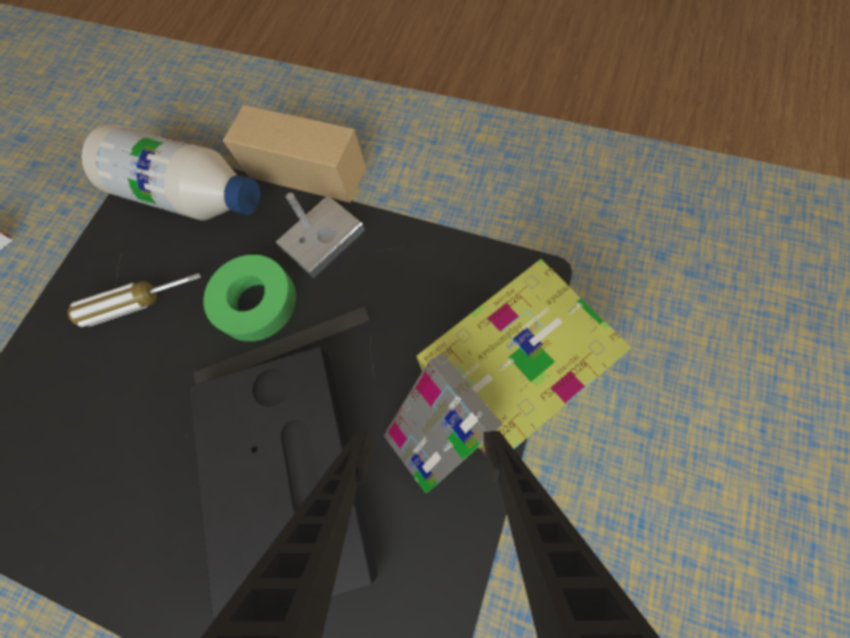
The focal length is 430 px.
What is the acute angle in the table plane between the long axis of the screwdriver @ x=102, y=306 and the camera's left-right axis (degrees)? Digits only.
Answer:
19
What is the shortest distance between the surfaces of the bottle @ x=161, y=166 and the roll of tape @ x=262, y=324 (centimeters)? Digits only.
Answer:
3.7
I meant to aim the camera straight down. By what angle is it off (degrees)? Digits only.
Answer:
20
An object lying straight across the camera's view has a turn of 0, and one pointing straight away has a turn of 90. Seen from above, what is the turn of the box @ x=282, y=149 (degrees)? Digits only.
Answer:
19
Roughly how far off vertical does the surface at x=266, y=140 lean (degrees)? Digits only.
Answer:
90
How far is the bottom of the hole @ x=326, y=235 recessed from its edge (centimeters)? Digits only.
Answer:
0.6
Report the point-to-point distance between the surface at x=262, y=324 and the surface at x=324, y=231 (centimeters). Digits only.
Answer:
9.8
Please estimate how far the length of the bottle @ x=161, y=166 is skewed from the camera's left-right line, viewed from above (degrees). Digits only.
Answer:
19
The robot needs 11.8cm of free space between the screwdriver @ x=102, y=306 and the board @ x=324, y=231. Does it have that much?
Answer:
No
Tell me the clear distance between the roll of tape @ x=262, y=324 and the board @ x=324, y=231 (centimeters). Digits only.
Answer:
1.3
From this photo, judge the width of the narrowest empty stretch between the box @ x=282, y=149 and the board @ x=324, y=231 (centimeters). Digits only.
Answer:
0.5
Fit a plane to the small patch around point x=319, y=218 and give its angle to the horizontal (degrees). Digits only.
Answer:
0
